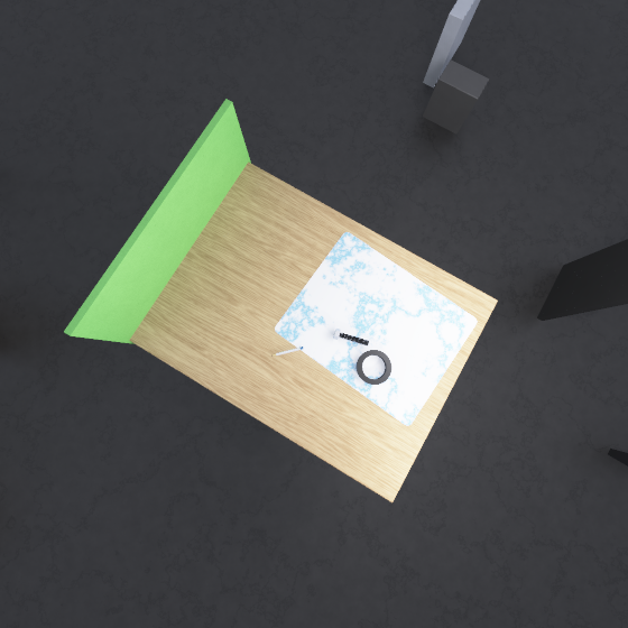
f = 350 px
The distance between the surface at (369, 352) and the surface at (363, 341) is 3.9 centimeters.
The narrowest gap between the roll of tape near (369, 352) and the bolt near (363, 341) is 1.4 centimeters.
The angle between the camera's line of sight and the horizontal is 82°.
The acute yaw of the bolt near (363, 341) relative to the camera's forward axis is 74°.
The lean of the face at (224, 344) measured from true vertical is 90°.
